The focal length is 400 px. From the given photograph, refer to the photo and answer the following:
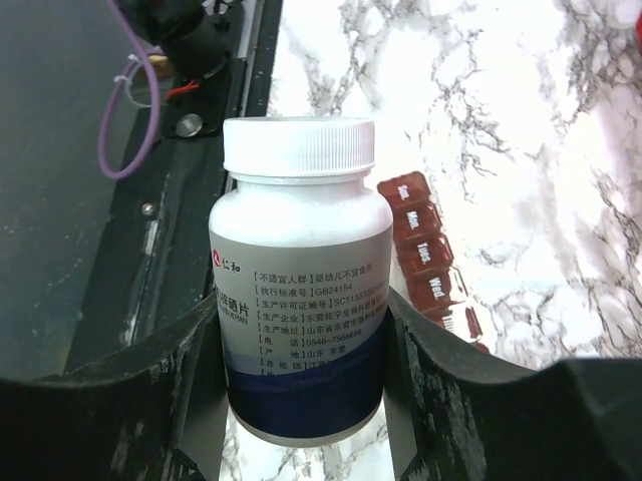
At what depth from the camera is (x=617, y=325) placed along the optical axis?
271 millimetres

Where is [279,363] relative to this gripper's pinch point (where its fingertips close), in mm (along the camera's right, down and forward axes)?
(-5, 11, -51)

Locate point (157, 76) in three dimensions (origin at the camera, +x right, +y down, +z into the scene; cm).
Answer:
(-19.5, -19.6, 46.0)

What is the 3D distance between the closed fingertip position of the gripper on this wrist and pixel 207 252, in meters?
0.241

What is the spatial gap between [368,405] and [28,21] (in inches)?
29.76

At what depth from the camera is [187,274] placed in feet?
1.187

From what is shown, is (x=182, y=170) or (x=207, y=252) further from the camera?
(x=182, y=170)

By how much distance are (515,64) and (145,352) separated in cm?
40.9

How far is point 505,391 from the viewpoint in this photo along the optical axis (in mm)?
44

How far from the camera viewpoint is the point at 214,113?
42.1cm

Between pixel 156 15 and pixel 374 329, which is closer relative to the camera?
pixel 374 329

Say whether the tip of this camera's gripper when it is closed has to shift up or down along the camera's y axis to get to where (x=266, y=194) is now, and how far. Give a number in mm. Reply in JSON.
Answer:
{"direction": "up", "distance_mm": 31}

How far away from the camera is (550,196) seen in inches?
12.41

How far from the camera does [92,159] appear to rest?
0.442m

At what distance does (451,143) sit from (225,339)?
1.004 ft

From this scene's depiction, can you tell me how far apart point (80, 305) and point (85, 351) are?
0.152 ft

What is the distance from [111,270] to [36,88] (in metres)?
0.322

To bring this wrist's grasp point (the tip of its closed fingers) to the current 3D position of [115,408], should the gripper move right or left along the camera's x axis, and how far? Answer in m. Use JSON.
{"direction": "left", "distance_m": 0.026}

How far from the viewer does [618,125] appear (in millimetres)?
325

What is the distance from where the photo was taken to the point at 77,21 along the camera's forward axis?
0.556 metres

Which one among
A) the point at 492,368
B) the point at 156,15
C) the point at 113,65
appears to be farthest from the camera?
the point at 113,65

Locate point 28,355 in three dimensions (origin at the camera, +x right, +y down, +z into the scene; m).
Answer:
(-0.274, 0.105, 0.362)

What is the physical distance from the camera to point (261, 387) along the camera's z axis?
0.103 meters

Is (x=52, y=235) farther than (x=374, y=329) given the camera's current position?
Yes

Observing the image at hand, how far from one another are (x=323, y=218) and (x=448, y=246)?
22.7cm

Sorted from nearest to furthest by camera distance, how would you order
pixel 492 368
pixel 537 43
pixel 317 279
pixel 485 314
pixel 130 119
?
pixel 492 368 < pixel 317 279 < pixel 485 314 < pixel 537 43 < pixel 130 119

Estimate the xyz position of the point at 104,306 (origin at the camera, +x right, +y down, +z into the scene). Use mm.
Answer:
(-204, 59, 364)
